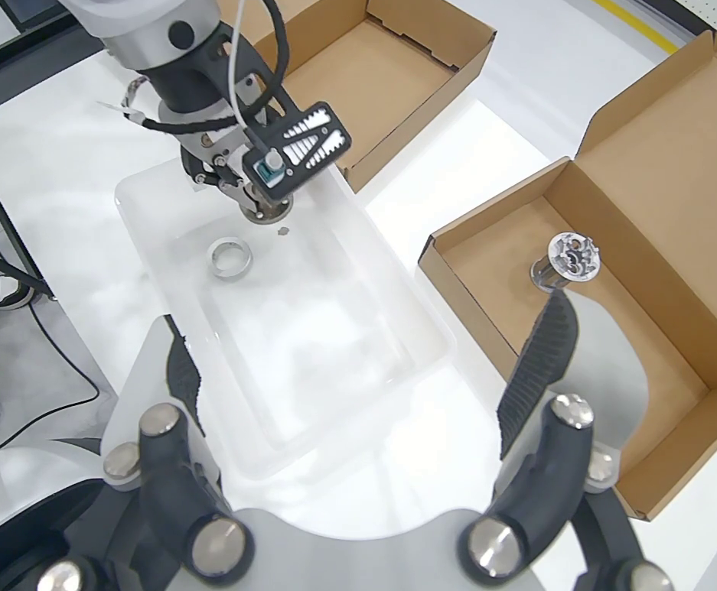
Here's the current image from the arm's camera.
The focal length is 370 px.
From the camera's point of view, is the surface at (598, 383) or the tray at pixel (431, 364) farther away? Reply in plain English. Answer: In this photo, of the tray at pixel (431, 364) and the surface at (598, 383), the more distant one is the tray at pixel (431, 364).
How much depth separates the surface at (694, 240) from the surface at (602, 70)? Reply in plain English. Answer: Compared with the surface at (694, 240), the surface at (602, 70) is farther from the lens by 86.1 cm.
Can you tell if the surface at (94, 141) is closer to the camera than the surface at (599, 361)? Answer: No
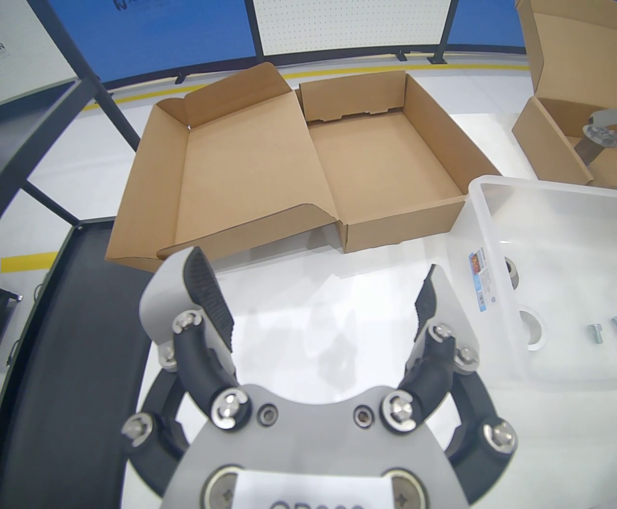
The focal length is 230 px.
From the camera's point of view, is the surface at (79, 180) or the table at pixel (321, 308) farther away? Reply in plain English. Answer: In this photo, of the table at pixel (321, 308) and the surface at (79, 180), the more distant one is the surface at (79, 180).
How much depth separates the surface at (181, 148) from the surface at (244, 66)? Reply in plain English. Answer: Compared with the surface at (181, 148), the surface at (244, 66) is farther from the lens by 110.6 cm.
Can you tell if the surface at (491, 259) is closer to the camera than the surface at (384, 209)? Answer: Yes
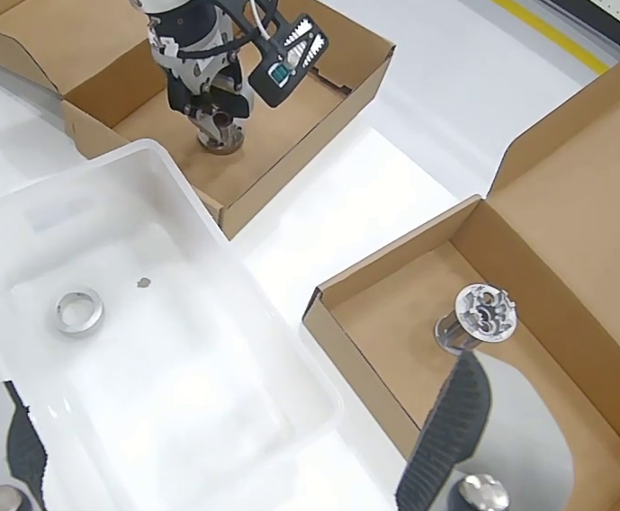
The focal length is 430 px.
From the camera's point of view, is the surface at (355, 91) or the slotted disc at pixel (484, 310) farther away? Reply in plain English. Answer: In this photo, of the slotted disc at pixel (484, 310) and the surface at (355, 91), the more distant one is the surface at (355, 91).
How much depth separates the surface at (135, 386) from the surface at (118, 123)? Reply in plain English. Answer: Compared with the surface at (135, 386), the surface at (118, 123) is farther from the lens by 14.7 cm.
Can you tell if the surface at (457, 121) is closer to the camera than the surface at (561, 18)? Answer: Yes
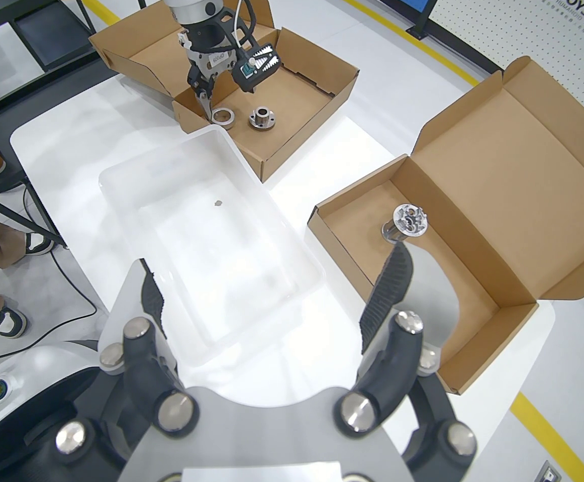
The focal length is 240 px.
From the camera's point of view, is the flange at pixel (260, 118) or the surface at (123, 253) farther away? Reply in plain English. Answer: In this photo, of the surface at (123, 253) and the flange at pixel (260, 118), the more distant one is the flange at pixel (260, 118).
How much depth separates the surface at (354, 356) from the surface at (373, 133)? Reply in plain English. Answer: Compared with the surface at (354, 356), the surface at (373, 133) is farther from the lens by 84.4 cm.
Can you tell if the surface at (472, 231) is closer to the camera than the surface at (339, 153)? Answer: Yes
